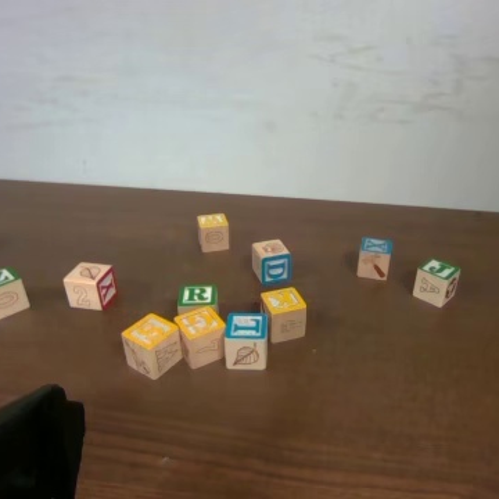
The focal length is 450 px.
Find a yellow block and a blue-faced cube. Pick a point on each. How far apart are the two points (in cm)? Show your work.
Yellow block: at (284, 300), depth ≈ 36.9 cm
Blue-faced cube: at (247, 325), depth ≈ 34.0 cm
Gap across the image ≈ 3.2 cm
Depth gap = 36.9 − 34.0 = 2.9 cm
Total distance = √(gap across the image² + depth gap²) = √(3.2² + 2.9²) = 4.3 cm
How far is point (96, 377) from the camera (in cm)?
33.2
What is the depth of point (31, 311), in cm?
39.8
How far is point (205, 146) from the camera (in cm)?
61.7
